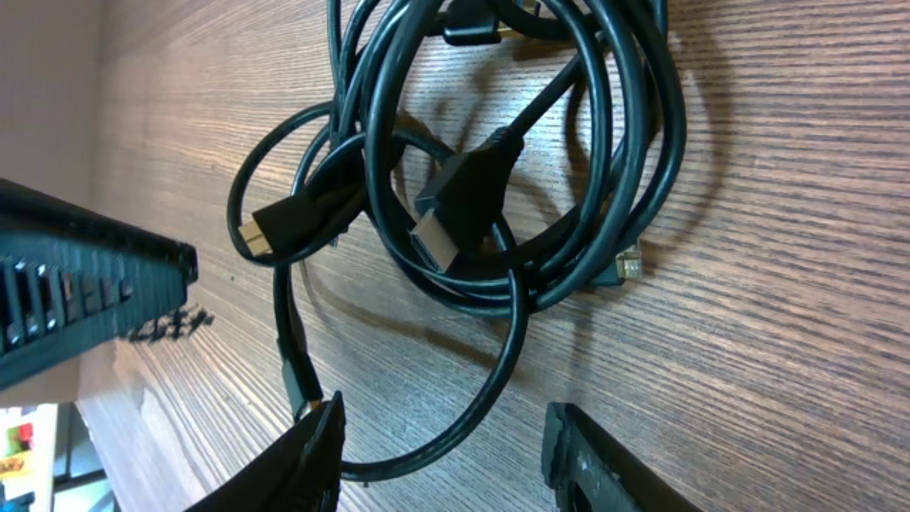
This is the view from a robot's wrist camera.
The plug near <459, 201>: lateral and vertical shift needed to align the TCP? In cm, please. Digits only. Use signs: + is right and down.
=> 0.2, -3.3
Please tell me the depth of the plug near <459, 201> as seen from the camera. In cm, please. Digits only.
=> 12.3
